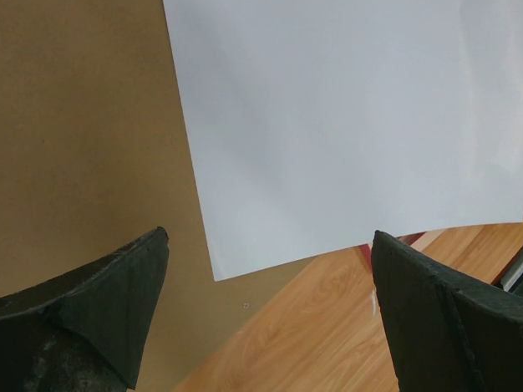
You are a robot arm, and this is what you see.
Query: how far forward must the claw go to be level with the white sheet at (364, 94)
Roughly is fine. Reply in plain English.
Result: Projected onto the approach axis, the distance from the fingertips to the white sheet at (364, 94) comes to 21 cm.
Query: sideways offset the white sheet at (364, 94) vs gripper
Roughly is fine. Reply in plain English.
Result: Compared with the fingertips, the white sheet at (364, 94) sits off to the side by 9 cm right.
